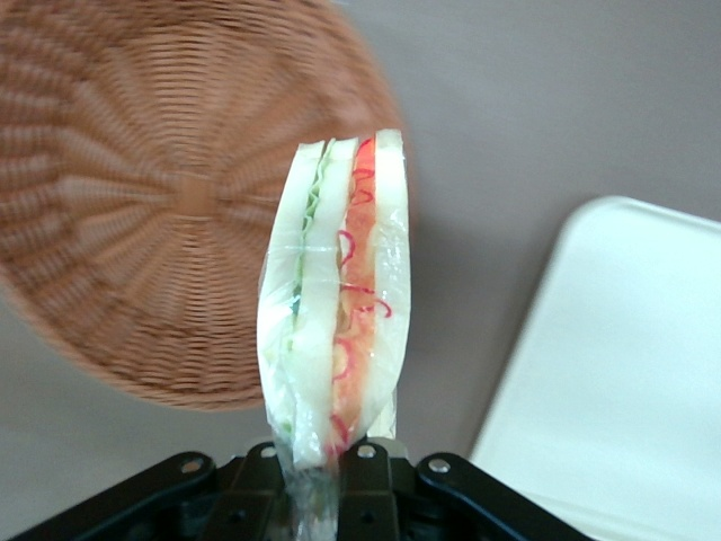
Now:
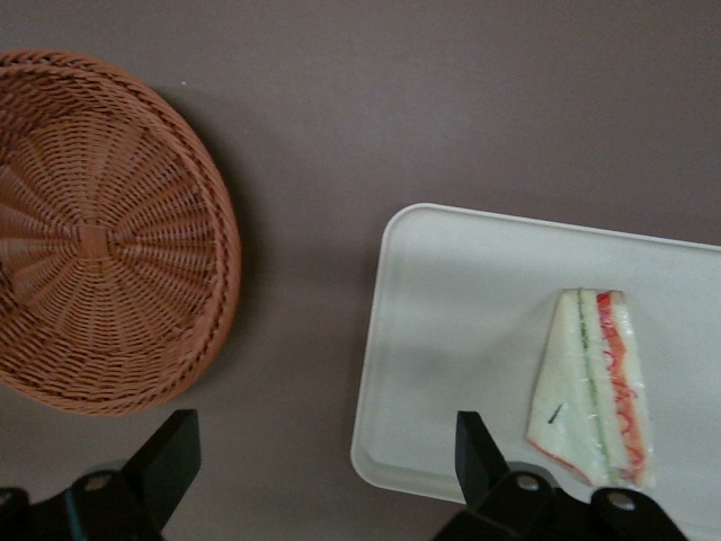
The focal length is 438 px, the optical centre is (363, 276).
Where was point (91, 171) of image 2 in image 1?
[205, 105]
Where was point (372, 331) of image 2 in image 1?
[520, 342]
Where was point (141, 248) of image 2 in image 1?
[254, 210]
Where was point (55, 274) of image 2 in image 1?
[134, 229]
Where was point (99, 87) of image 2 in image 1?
out of view
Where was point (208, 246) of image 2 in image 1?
hidden
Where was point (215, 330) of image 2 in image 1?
hidden
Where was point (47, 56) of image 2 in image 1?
out of view
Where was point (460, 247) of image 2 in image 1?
[648, 258]
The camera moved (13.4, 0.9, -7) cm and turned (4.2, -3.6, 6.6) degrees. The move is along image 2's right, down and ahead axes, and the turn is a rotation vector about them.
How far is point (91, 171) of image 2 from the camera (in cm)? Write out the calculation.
Same point in image 1: (205, 105)
Lens distortion: small
Corrected for the turn = (205, 105) rotated by (-4.2, 3.6, -6.6) degrees = (223, 161)
Parallax in x = 223 - 91 = 132 px
Pixels from centre = 223 - 363 = -140 px
Depth = (focal length * move right - pixels from centre * move ahead) / parallax = (438 * 13.4 - (-140) * (-7)) / 132 = (5869.2 - 980) / 132 = 4889.2 / 132 = 37.0 cm
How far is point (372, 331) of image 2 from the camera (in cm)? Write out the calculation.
Same point in image 1: (520, 342)
Lens distortion: small
Corrected for the turn = (520, 342) rotated by (-4.2, 3.6, -6.6) degrees = (563, 356)
Parallax in x = 563 - 372 = 191 px
Pixels from centre = 563 - 363 = 200 px
Depth = (focal length * move right - pixels from centre * move ahead) / parallax = (438 * 13.4 - 200 * (-7)) / 191 = (5869.2 - (-1400)) / 191 = 7269.2 / 191 = 38.1 cm
